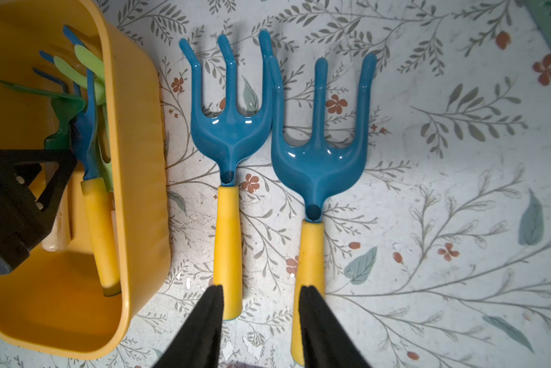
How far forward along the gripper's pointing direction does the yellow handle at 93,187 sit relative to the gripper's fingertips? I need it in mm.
115
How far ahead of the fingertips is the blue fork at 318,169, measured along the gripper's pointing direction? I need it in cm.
9.2
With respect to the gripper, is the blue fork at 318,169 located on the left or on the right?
right
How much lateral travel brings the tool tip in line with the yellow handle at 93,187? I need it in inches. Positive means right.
-6.3
